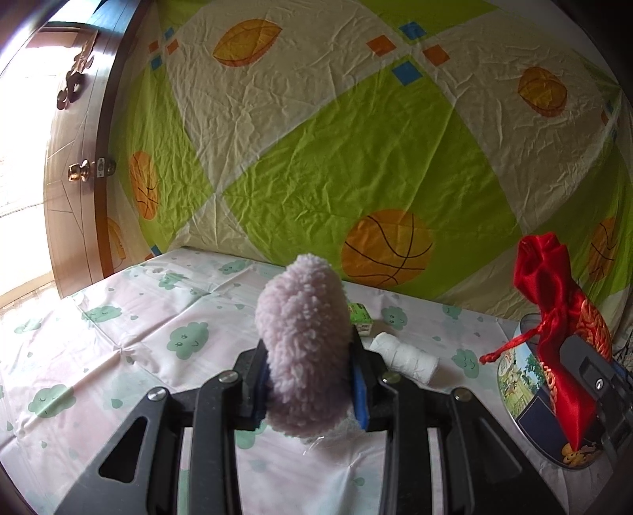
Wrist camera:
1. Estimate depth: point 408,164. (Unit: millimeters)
Point 408,164 sits about 314 millimeters away.
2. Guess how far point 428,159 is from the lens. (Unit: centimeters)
About 30.1 centimeters from the camera.
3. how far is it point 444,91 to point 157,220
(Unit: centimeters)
roughly 64.0 centimeters
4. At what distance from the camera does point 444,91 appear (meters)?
Roughly 0.251 meters.
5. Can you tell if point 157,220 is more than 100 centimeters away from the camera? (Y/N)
N
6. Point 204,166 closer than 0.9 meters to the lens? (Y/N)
Y
